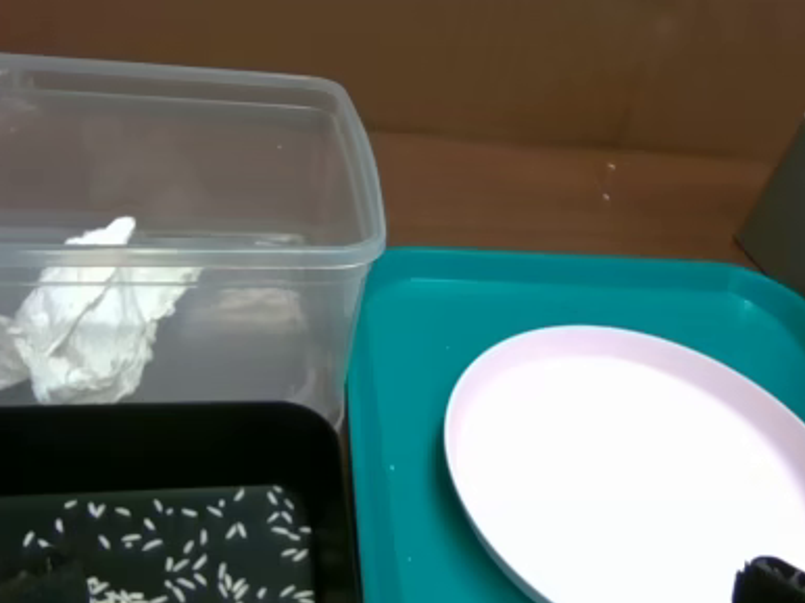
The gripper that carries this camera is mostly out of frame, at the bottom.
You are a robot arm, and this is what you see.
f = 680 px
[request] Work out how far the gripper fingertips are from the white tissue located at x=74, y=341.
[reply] ~21 cm
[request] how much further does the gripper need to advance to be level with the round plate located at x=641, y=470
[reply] ~19 cm
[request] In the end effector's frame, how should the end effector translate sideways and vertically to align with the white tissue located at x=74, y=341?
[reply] left: 13 cm; down: 4 cm
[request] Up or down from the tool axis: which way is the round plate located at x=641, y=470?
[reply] down
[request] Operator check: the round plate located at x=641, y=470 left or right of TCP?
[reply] right
